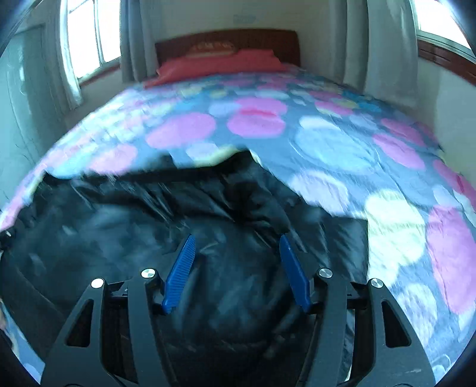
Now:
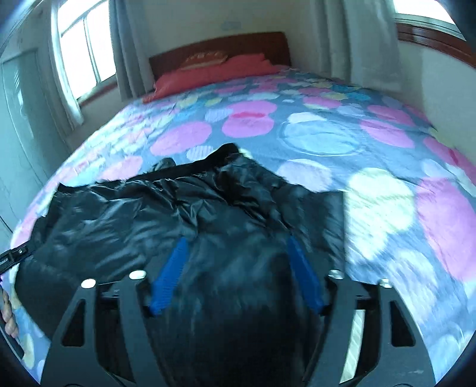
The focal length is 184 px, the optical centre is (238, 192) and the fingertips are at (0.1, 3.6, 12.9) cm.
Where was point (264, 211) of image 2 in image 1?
[276, 232]
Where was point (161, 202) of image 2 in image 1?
[155, 220]
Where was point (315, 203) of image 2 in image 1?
[336, 229]
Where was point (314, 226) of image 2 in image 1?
[334, 254]
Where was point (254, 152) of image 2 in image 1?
[265, 157]
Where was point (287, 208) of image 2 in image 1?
[305, 231]
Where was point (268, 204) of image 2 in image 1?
[281, 224]
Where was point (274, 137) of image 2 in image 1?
[286, 142]
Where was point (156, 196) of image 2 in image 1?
[150, 211]
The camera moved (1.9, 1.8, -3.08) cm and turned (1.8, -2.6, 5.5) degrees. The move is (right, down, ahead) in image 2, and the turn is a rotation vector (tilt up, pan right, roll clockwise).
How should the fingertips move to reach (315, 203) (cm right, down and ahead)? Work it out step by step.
In image 1: (336, 229)
Lens distortion: too large to triangulate
Estimated depth ≈ 15.3 cm
Right of the camera ≈ 6.8 cm
Down from the camera ≈ 1.0 cm
From the fingertips = (right, down, depth) − fingertips = (6.8, 1.0, 15.3) − (0.1, 3.6, 12.9) = (6.7, -2.6, 2.4) cm
Between the fingers? no
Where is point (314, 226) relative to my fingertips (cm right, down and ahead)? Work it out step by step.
In image 1: (334, 254)
Lens distortion: too large to triangulate
Estimated depth ≈ 13.8 cm
Right of the camera ≈ 6.1 cm
Down from the camera ≈ 2.7 cm
From the fingertips = (right, down, depth) − fingertips = (6.1, 2.7, 13.8) − (0.1, 3.6, 12.9) = (6.0, -0.9, 0.9) cm
Between the fingers? no
